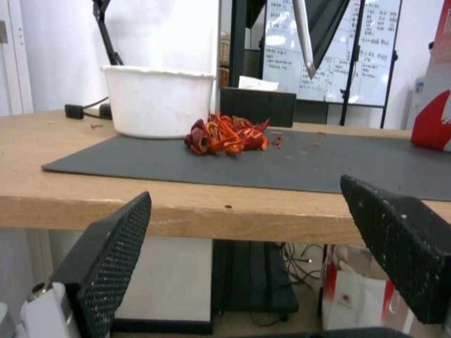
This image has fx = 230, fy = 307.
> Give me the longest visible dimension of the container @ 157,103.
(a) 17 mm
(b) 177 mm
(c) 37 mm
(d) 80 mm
b
